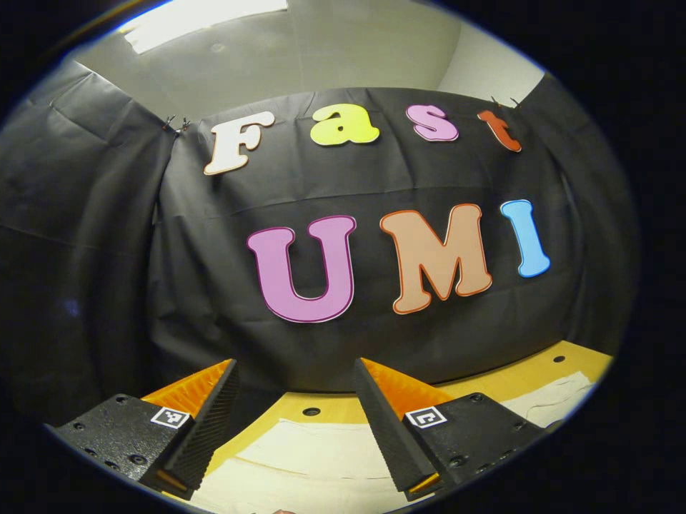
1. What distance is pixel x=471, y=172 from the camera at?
63.2 centimetres.
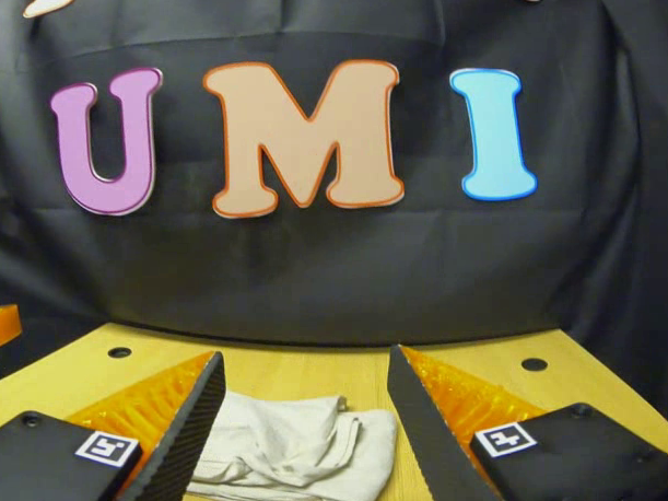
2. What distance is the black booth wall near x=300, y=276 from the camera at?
66.8 centimetres.
